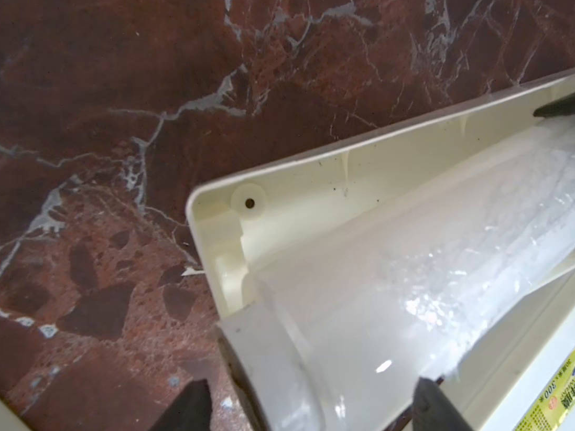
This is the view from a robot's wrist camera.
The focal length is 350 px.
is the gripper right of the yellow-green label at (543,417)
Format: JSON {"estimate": false}
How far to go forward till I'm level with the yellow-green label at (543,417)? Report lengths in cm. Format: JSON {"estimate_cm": 7.6}
